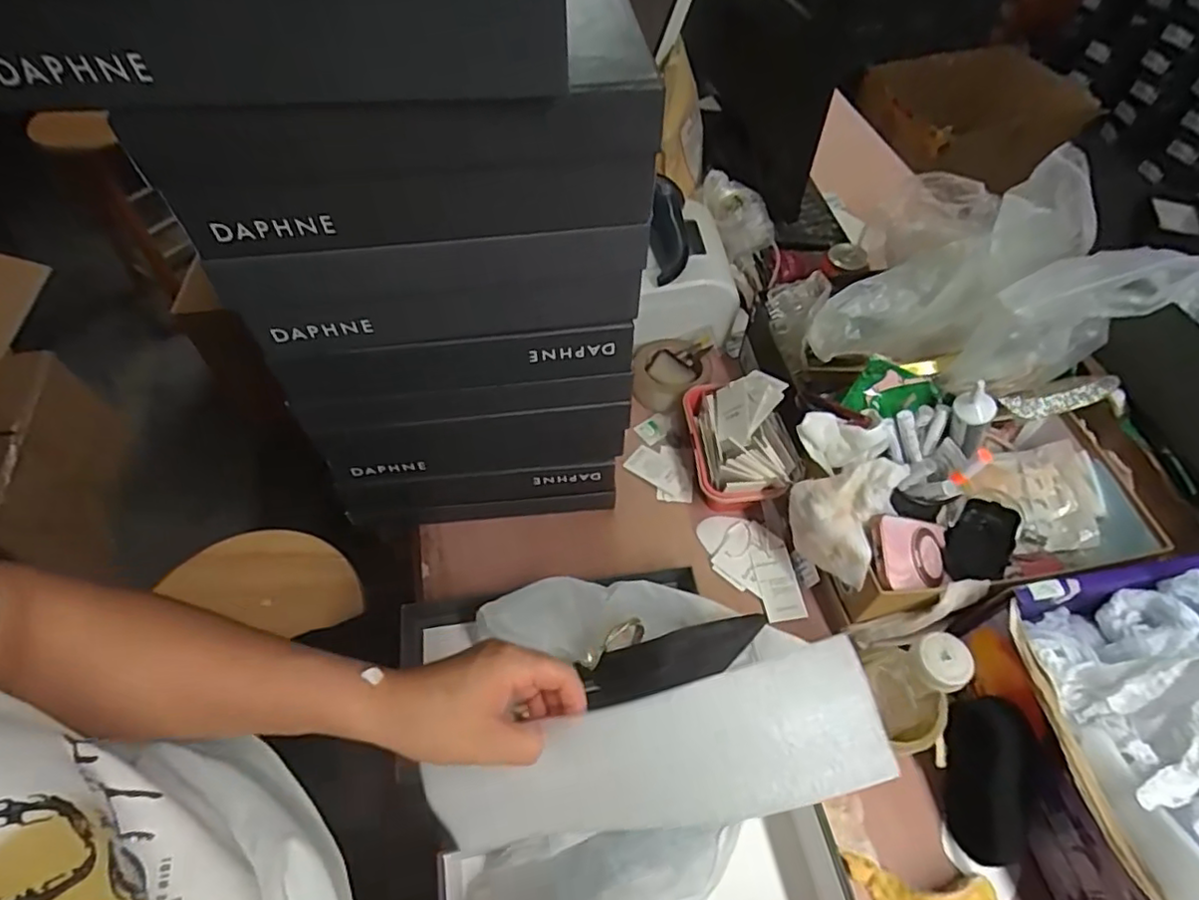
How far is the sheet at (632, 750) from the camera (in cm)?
39.6
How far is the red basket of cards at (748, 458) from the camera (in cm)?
72.4
